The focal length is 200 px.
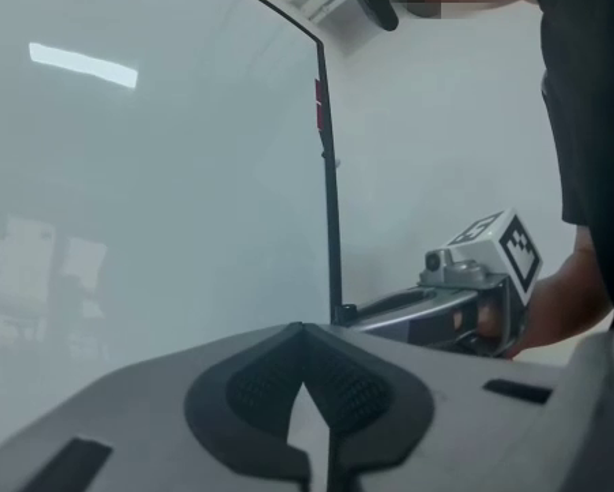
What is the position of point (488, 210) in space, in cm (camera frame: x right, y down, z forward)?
(57.0, -9.8, 52.3)

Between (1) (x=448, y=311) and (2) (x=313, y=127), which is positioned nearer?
(1) (x=448, y=311)

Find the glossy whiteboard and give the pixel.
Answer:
(110,173)

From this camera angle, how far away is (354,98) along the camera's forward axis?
3.077ft

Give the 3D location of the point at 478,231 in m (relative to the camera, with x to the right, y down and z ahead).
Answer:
(0.164, -0.011, 0.165)

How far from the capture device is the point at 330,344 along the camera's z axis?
0.09m

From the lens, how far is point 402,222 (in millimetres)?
737

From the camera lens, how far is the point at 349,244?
76.5 cm

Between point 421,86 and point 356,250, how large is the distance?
2.562ft

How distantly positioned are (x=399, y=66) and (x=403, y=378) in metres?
1.24

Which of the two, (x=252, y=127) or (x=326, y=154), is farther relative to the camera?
(x=326, y=154)

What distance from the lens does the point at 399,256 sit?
733 millimetres

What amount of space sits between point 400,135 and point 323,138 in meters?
0.68

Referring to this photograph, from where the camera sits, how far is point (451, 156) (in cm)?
61.1

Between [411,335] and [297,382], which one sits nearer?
[297,382]

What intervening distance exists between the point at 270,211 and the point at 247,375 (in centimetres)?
17.1

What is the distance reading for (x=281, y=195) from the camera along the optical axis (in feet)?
0.74

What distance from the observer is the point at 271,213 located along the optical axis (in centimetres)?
21.6
